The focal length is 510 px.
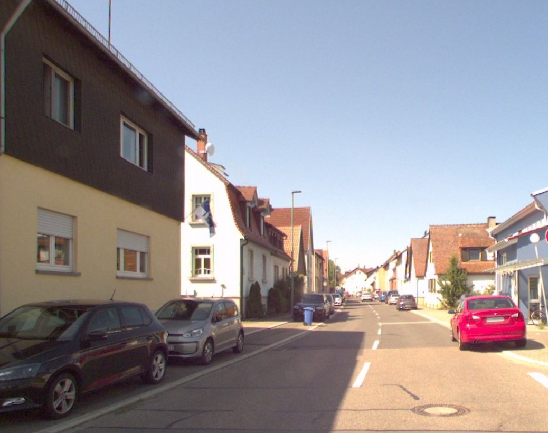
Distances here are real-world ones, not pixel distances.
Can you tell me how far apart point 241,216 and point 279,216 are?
3576 cm

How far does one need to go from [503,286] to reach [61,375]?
22752 mm

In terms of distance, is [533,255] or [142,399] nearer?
[142,399]

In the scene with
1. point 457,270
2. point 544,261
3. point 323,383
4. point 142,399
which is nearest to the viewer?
point 142,399

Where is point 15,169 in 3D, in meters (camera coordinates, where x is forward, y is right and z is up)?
(11.33, -4.87, 0.80)

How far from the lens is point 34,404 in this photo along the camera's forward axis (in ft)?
21.9

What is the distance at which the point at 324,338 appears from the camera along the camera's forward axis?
754 inches

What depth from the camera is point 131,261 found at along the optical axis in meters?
16.3

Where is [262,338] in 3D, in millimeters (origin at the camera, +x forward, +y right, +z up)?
(18494, -305, -4364)

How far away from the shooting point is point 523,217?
2538 cm

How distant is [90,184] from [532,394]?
448 inches

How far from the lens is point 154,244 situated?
1762cm

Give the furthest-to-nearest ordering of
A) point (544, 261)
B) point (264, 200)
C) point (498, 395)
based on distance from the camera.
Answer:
point (264, 200) → point (544, 261) → point (498, 395)

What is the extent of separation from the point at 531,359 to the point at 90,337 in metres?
8.66

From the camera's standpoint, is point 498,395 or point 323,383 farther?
point 323,383

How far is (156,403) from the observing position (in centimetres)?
763

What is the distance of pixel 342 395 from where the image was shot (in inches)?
290

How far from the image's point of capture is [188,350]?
1124 centimetres

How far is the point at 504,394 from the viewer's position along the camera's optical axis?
702cm

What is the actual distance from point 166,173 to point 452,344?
36.3 feet

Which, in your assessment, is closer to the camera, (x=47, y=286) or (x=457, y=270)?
(x=47, y=286)

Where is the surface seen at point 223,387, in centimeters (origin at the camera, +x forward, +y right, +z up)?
(862, -79, -286)

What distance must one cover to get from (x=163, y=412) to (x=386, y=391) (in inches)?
130
